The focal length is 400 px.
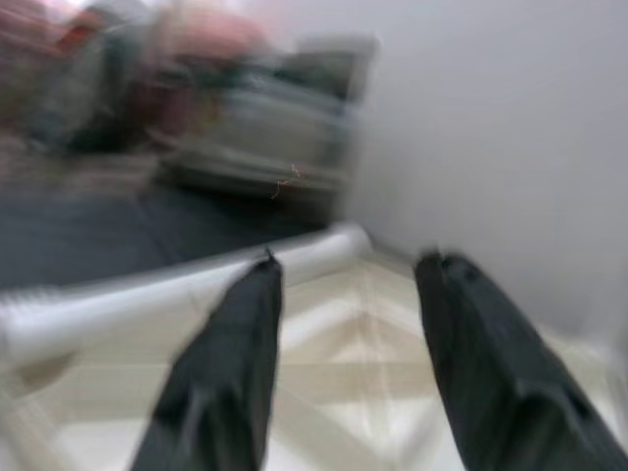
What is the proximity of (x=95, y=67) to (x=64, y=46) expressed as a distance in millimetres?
67

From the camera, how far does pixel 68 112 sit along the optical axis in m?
0.850

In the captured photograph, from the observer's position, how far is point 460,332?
7.4 centimetres

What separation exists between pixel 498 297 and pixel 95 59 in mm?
993

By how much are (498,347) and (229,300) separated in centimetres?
4.7

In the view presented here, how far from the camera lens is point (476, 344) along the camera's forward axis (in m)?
0.068

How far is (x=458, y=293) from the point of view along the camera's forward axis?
0.251 feet

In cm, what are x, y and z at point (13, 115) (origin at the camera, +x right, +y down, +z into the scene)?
(-62.1, -24.8, 82.6)

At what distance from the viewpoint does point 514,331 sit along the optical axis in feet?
0.222

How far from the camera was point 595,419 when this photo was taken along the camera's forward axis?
0.062m

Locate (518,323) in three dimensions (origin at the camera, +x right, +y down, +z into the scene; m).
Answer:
(0.036, 0.015, 0.070)

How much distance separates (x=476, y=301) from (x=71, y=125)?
98.7 centimetres

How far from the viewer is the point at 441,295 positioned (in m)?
0.083

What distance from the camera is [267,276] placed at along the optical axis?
0.087 meters

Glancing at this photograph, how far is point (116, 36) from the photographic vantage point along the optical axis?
2.755 feet

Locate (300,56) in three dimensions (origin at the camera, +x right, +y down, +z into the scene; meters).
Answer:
(-0.024, -0.312, 0.698)
